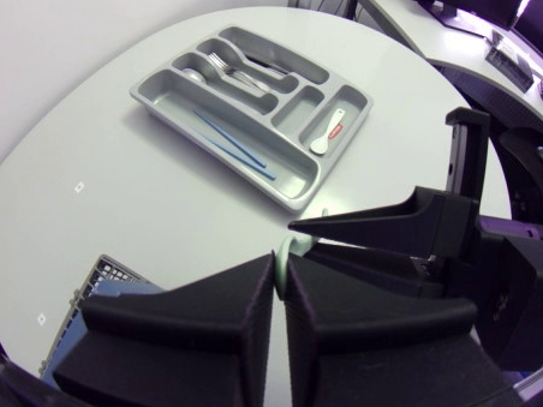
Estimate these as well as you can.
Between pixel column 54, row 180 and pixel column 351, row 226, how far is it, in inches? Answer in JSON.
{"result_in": 19.9}

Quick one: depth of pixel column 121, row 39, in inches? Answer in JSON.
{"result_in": 20.3}

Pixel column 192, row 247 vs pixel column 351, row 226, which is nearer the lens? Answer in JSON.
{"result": "pixel column 351, row 226"}

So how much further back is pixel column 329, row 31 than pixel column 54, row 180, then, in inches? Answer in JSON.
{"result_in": 9.3}

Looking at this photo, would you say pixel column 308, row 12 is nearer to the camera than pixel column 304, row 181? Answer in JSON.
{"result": false}

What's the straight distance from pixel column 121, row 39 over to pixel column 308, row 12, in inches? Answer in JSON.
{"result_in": 21.0}

